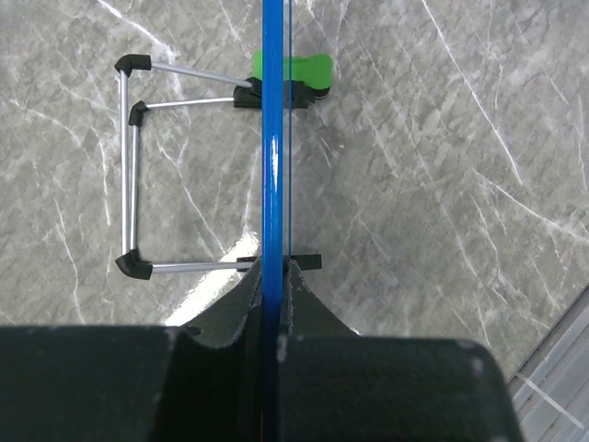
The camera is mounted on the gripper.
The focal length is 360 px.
Determine whether the spot at (431, 415) or the spot at (147, 53) is closer to the camera. Format: JSON
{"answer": "spot at (431, 415)"}
Give me the depth of the spot at (168, 179). [millimeters] Format: JSON
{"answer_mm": 339}
What's the camera's distance to the spot at (144, 114) (millimeters)? Format: JSON
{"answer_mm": 345}
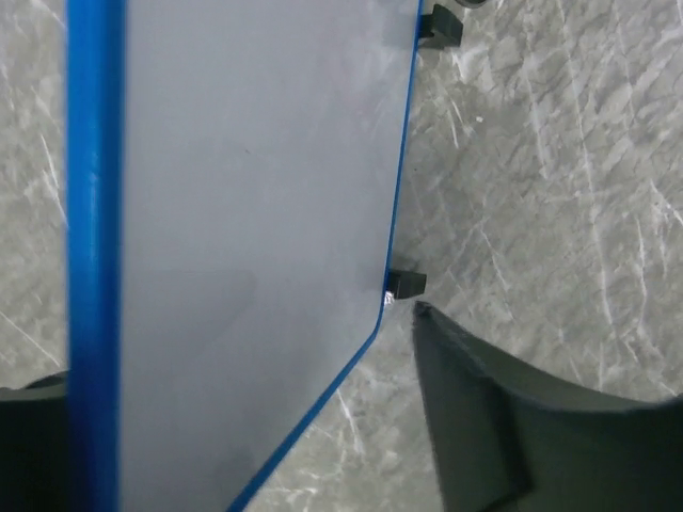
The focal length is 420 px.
Give me the depth of the spot at (440, 130). [millimeters] Format: JSON
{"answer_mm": 267}
What's the camera's distance to the spot at (442, 96) (millimeters)? Format: JSON
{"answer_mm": 263}
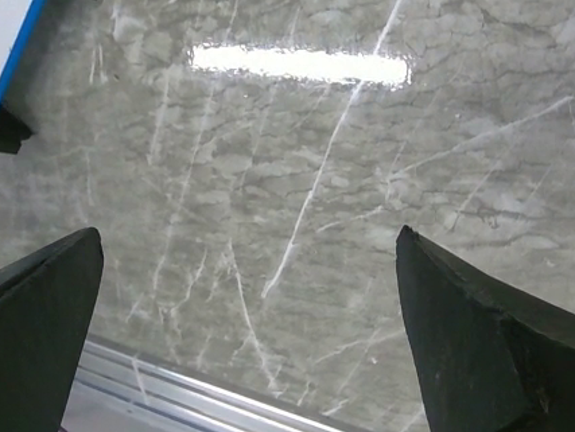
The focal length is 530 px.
Give me the depth of the spot at (543, 366). [millimeters] Format: JSON
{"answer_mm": 72}
What's the camera's distance to the spot at (116, 342) (millimeters)? Format: JSON
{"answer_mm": 482}
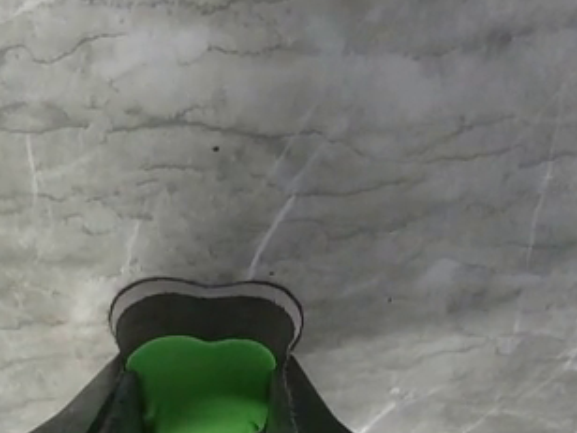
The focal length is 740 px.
Give me the depth of the spot at (251, 115). [millimeters] Format: JSON
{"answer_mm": 113}
What's the camera's distance to the spot at (394, 66) (millimeters)? Format: JSON
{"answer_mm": 110}
